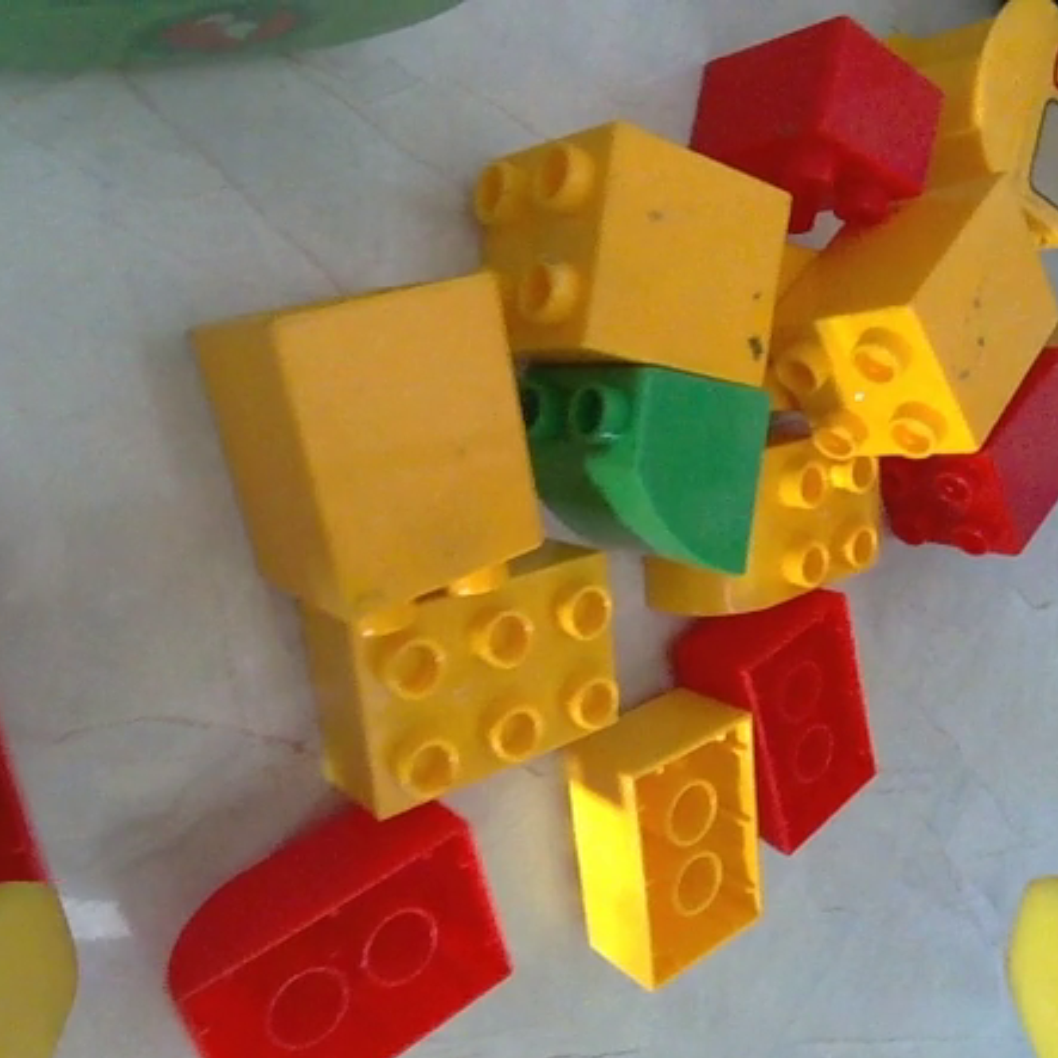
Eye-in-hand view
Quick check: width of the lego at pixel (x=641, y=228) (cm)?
3.2
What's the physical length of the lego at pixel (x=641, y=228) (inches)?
1.9
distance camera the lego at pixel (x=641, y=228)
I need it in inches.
5.3
